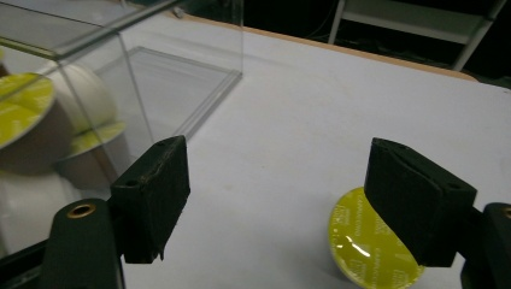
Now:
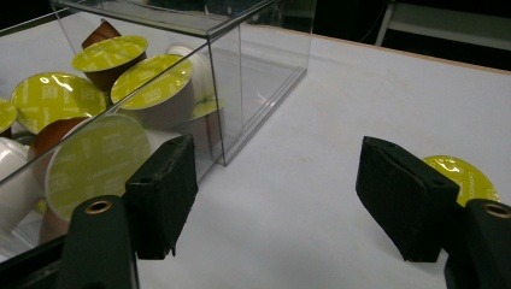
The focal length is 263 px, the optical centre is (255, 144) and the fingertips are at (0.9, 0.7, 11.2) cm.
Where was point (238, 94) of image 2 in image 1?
[141, 113]
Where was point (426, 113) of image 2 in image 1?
[365, 121]
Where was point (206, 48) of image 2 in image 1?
[61, 71]
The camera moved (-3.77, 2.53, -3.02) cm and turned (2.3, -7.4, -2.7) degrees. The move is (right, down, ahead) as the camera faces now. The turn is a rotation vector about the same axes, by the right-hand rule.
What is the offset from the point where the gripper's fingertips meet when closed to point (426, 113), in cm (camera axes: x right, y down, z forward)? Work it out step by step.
In image 1: (365, 121)
Lens distortion: small
With the camera's turn undone = (365, 121) rotated by (-2.3, 7.4, 2.7) degrees = (408, 137)
Disparity in y = 137 − 113 = 24 px
Pixels from centre = 137 − 144 = -7 px
Depth = (focal length × move down − pixels from centre × move ahead) ÷ disparity = (263 × 2.53 − (-7) × (-3.02)) ÷ 24 = (665.39 − 21.14) ÷ 24 = 644.25 ÷ 24 = 26.8 cm
Right of the camera ≈ 17.6 cm
Down from the camera ≈ -3.1 cm
From the fingertips = (right, down, depth) − fingertips = (17.6, -3.1, 26.8) − (0.9, 0.7, 11.2) = (16.7, -3.8, 15.6) cm
Between the fingers? no
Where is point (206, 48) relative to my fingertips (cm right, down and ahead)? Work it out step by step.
In image 1: (61, 71)
Lens distortion: small
With the camera's turn undone = (61, 71) rotated by (-2.3, 7.4, 2.7) degrees = (114, 80)
Disparity in x = 114 − 206 = -92 px
Pixels from centre = 114 − 255 = -141 px
Depth = (focal length × move right − pixels from centre × move ahead) ÷ disparity = (263 × (-3.77) − (-141) × (-3.02)) ÷ (-92) = (-991.51 − 425.82) ÷ (-92) = -1417.33 ÷ (-92) = 15.4 cm
Right of the camera = (x − centre x) × depth ÷ focal length = (206 − 255) × 15.4 ÷ 263 = -2.9 cm
Down from the camera = (y − centre y) × depth ÷ focal length = (48 − 144) × 15.4 ÷ 263 = -5.6 cm
From the fingertips = (right, down, depth) − fingertips = (-2.9, -5.6, 15.4) − (0.9, 0.7, 11.2) = (-3.8, -6.3, 4.2) cm
Between the fingers? no
